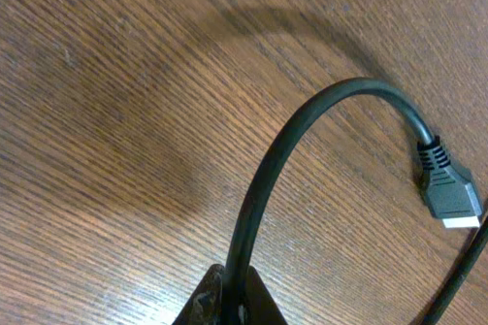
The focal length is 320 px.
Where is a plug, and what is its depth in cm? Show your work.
Location: (449, 192)
Edge pixels: (422, 195), (471, 175)
Apparent span = sqrt((471 - 422)^2 + (195 - 175)^2) = 53 px
Physical span ≈ 2.4 cm
Depth = focal length * physical span / apparent span = 320 * 2.4 / 53 = 14.5 cm
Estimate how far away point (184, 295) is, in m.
0.116
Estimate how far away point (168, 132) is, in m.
0.101
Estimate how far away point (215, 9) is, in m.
0.099
